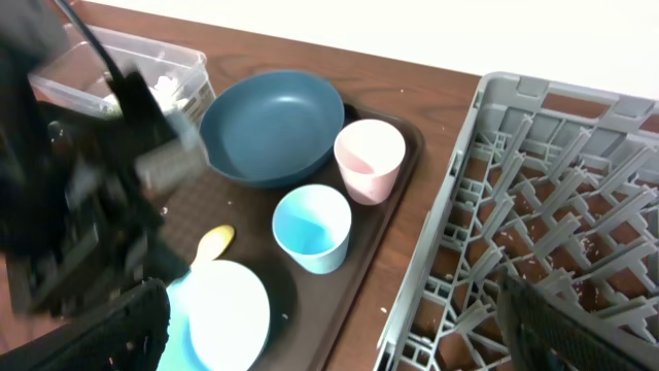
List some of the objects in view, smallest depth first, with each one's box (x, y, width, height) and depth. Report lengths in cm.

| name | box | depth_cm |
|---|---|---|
| light blue plate | [158, 273, 51, 98] | 33.8 |
| dark brown tray | [162, 105, 261, 266] | 35.3 |
| white plate | [159, 261, 111, 110] | 35.6 |
| light blue cup | [273, 184, 78, 90] | 37.0 |
| gray dish rack | [375, 73, 284, 298] | 39.0 |
| pink cup | [334, 120, 72, 85] | 39.6 |
| yellow spoon | [190, 225, 45, 43] | 40.5 |
| dark blue bowl | [200, 70, 144, 118] | 50.1 |

